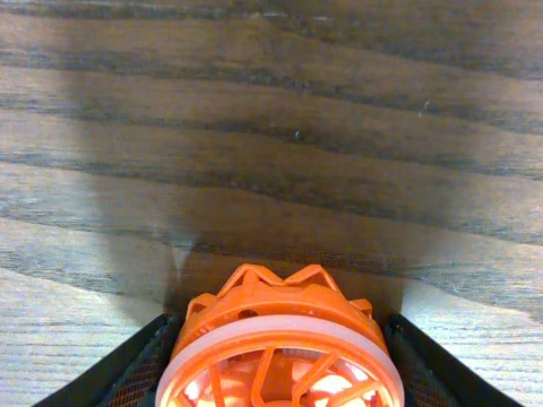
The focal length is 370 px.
<question>How far away from the viewer does the spot at pixel <154, 55> sit?</question>
<answer>6.8cm, roughly.</answer>
<question>Please tell me the depth of the spot at pixel <199, 79> as seen from the camera.</question>
<answer>Roughly 7.0cm from the viewpoint.</answer>
<question>the spot at pixel <135, 89> further than 4.8cm from cam</question>
<answer>Yes.</answer>
